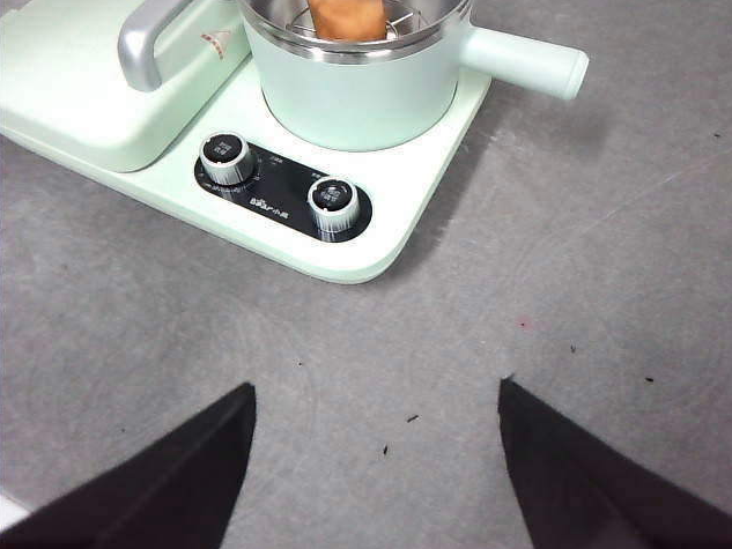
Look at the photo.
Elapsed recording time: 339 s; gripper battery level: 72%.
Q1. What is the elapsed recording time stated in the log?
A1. 339 s

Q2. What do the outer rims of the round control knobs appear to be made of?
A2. Silver metal or metal-look plastic

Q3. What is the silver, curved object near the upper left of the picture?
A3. It is a handle fixed to the pale green cover of the appliance.

Q4. From where this photo was taken, how far away is pixel <220, 482>?
A4. 10 cm

Q5. dist pixel <384, 303> to the pot at pixel <357, 99>?
A5. 14 cm

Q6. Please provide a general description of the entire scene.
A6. A pale green cooking appliance with two control knobs rests on a grey, speckled surface. A matching pot with a side handle sits on it and holds an orange-brown item above a wire rack. Two dark gripper fingers extend into view from the lower edge of the picture.

